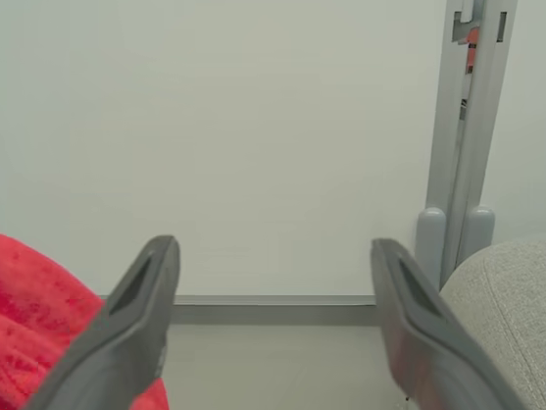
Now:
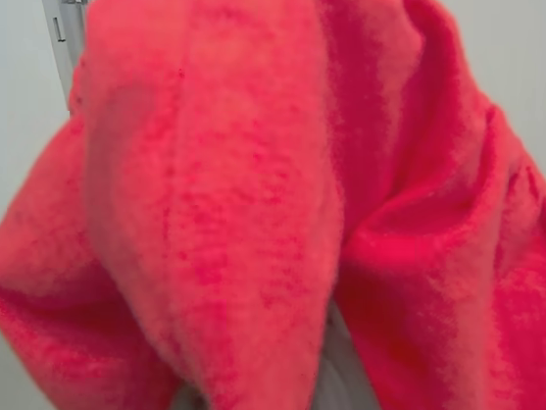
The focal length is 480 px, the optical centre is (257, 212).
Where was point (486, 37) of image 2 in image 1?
[181, 53]
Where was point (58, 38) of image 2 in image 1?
out of view
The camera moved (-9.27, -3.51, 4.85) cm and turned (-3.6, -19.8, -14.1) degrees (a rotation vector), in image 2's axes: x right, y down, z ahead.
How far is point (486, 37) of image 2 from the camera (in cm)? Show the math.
In image 1: (181, 53)
Lens distortion: small
Corrected for the turn = (181, 53) rotated by (3.6, 19.8, 14.1) degrees = (394, 22)
Shift in x = 394 - 486 = -92 px
Pixels from centre = 394 - 257 = 137 px
Depth = (focal length * move right - pixels from centre * move ahead) / shift = (480 * (-9.27) - 137 * 4.85) / (-92) = (-4449.6 - 664.45) / (-92) = -5114.05 / (-92) = 55.6 cm
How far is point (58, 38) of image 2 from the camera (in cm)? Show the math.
In image 1: out of view, so can't triangulate
Estimated depth ≈ 72.1 cm
